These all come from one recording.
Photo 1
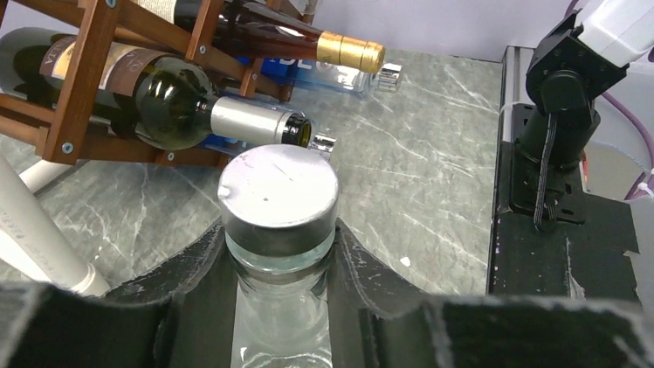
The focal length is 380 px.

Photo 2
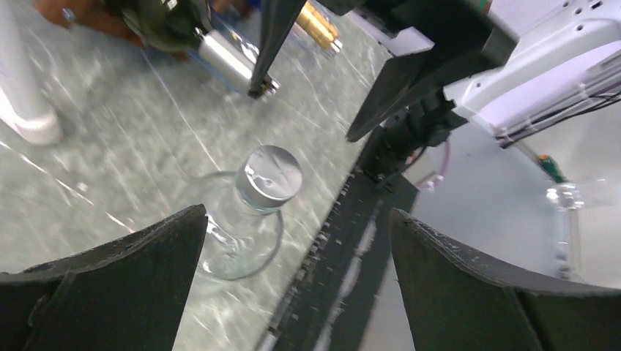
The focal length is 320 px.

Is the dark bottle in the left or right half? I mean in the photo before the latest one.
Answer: left
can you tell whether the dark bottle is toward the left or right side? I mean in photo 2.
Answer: left
